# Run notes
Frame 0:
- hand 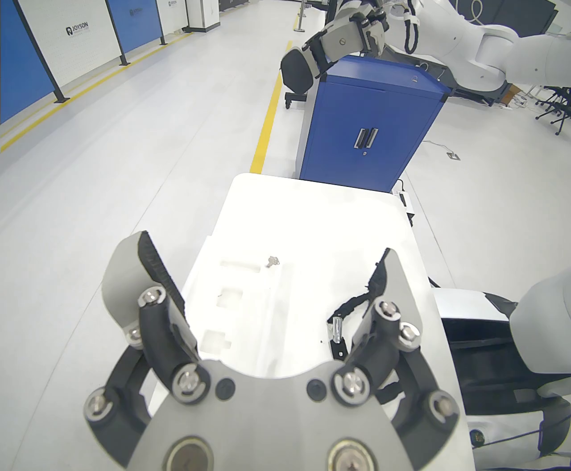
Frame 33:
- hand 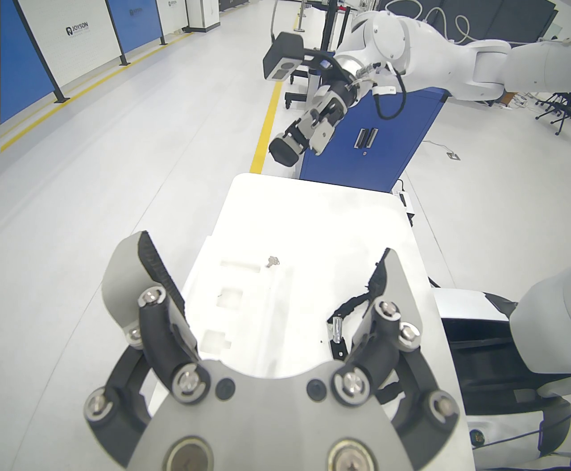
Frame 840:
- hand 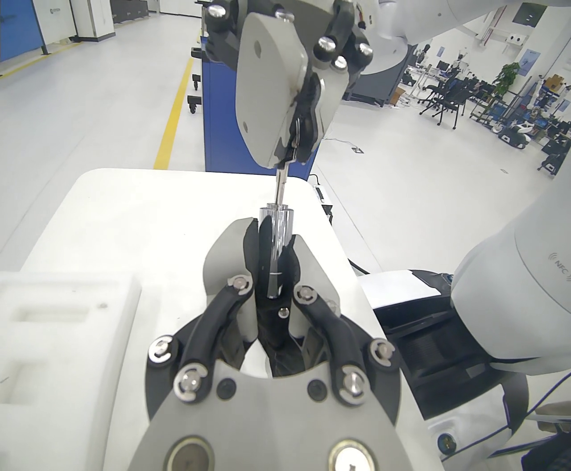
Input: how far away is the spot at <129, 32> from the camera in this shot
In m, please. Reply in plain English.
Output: The estimated depth of the spot at <129, 32> from the camera is 4.93 m.
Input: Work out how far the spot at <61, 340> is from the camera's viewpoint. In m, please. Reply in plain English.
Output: From where the picture was taken, the spot at <61, 340> is about 0.25 m away.
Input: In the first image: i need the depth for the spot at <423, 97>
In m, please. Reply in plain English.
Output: Looking through the camera, the spot at <423, 97> is about 0.97 m away.
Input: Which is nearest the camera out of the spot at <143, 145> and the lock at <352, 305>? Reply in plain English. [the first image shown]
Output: Looking at the spot at <143, 145> and the lock at <352, 305>, what sits nearer the lens is the lock at <352, 305>.
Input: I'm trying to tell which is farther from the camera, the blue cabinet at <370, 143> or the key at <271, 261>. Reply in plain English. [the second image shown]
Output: Comparing the key at <271, 261> and the blue cabinet at <370, 143>, the more distant object is the blue cabinet.
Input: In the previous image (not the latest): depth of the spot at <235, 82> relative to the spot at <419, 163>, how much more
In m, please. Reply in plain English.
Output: From the camera, the spot at <235, 82> is more distant than the spot at <419, 163> by 0.82 m.
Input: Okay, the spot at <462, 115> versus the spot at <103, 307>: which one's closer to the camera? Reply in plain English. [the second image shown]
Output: Between the spot at <462, 115> and the spot at <103, 307>, the lens is nearest to the spot at <103, 307>.
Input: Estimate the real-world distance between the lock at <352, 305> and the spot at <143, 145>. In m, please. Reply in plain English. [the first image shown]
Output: The segment joining the lock at <352, 305> and the spot at <143, 145> has a length of 2.18 m.
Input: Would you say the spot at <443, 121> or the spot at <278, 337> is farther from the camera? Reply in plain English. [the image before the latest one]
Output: Of the spot at <443, 121> and the spot at <278, 337>, the camera is farther from the spot at <443, 121>.
